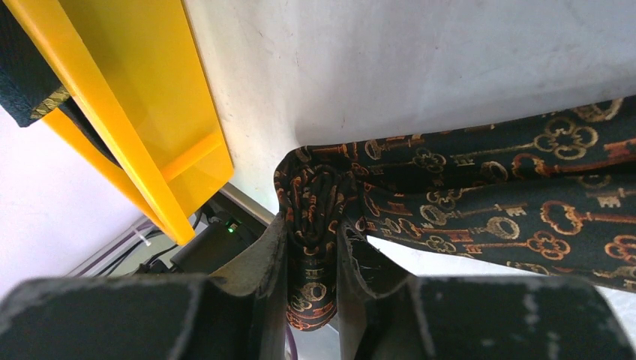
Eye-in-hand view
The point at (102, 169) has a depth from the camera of 24.9cm.
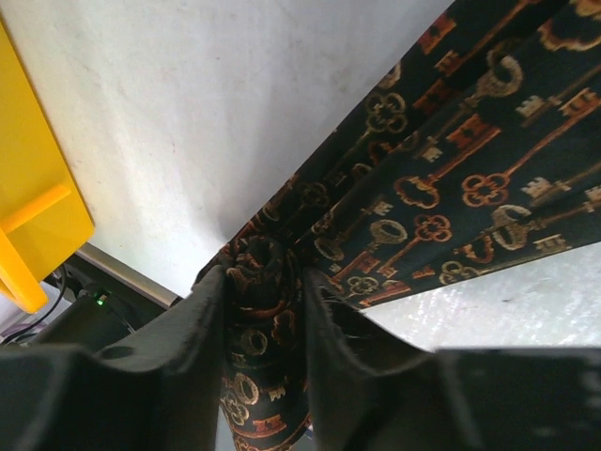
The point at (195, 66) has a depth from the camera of 13.0cm.
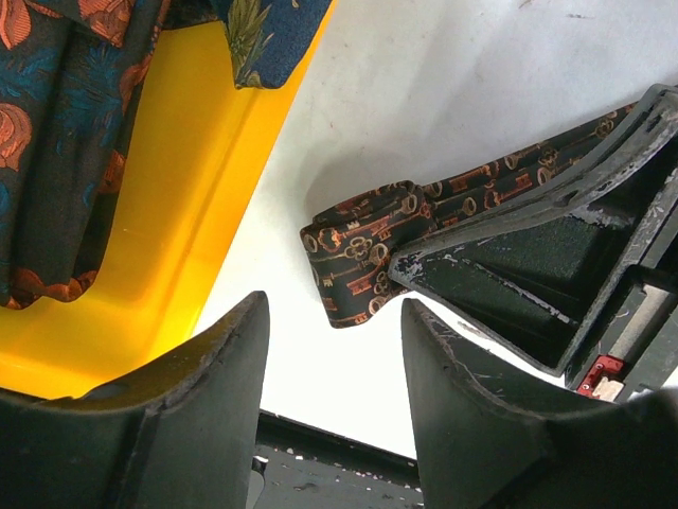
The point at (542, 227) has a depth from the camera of 15.8cm.
